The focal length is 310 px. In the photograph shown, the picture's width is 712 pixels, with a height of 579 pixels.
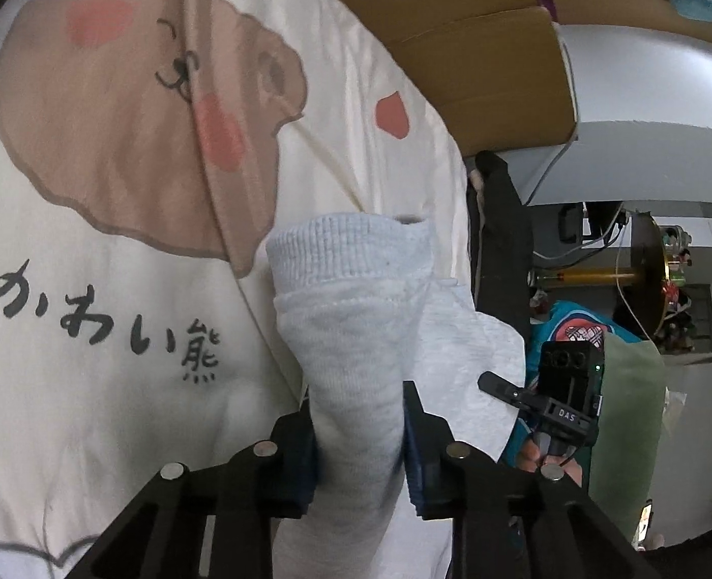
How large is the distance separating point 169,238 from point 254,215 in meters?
0.041

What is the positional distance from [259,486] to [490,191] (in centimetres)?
38.3

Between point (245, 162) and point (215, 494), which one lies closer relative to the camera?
point (215, 494)

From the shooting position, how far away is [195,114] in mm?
100

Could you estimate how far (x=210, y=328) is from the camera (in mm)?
106

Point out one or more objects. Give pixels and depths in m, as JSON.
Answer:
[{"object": "light grey sweatshirt", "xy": [351, 336], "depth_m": 0.087}]

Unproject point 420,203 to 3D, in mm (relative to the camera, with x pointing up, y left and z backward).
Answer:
(79, -59, -277)

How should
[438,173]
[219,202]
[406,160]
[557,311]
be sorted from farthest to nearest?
[557,311], [438,173], [406,160], [219,202]

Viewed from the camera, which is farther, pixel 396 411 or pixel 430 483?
pixel 396 411

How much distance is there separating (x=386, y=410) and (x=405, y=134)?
0.255 meters

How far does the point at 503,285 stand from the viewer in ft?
1.209

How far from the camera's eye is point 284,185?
141mm

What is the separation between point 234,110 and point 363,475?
0.504 feet

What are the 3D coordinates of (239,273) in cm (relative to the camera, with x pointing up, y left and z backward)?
(0.7, 4.6, -11.9)

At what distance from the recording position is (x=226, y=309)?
0.368ft

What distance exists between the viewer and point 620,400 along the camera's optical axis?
386mm

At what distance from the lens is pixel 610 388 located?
402mm

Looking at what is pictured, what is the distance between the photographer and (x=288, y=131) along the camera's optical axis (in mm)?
144
